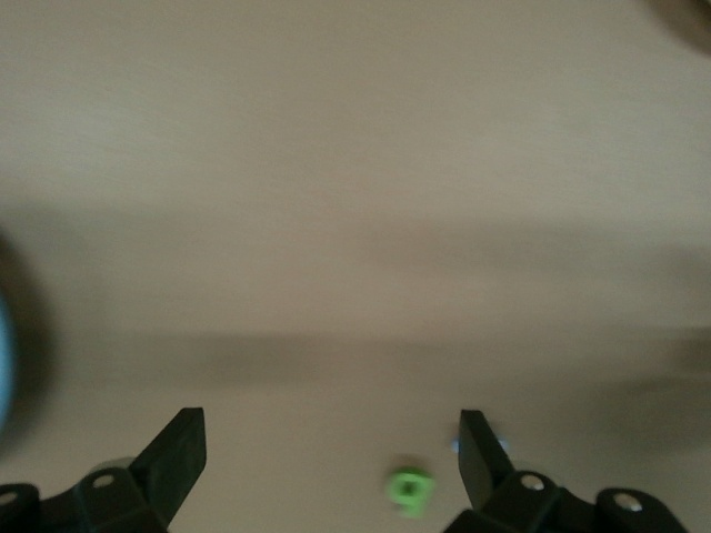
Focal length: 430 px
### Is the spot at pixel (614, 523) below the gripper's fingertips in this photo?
yes

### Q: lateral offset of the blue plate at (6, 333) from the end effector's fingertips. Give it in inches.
7.4 inches left

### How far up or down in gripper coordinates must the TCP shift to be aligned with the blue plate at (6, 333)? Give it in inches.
0.8 inches up

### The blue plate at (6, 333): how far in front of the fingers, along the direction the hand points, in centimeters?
7.6 centimeters

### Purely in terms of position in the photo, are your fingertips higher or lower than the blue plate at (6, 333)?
lower

